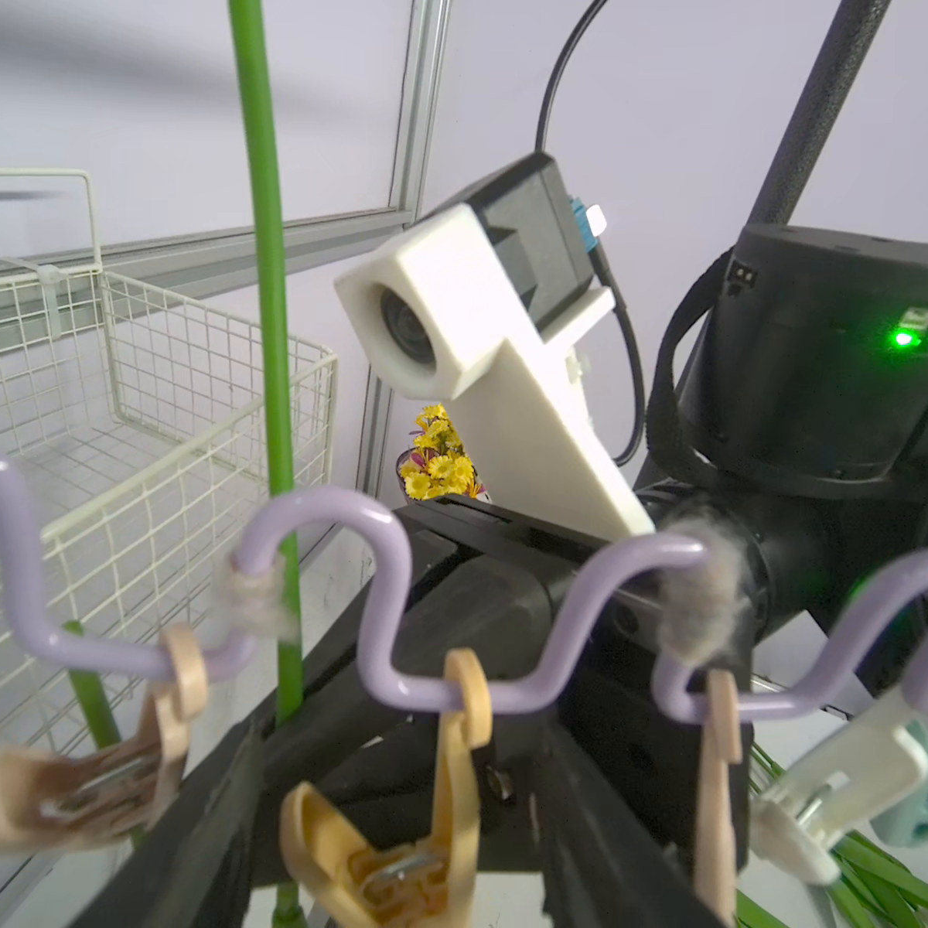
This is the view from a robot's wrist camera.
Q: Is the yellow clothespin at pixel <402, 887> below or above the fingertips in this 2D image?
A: below
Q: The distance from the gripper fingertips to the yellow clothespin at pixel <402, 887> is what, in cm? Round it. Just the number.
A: 2
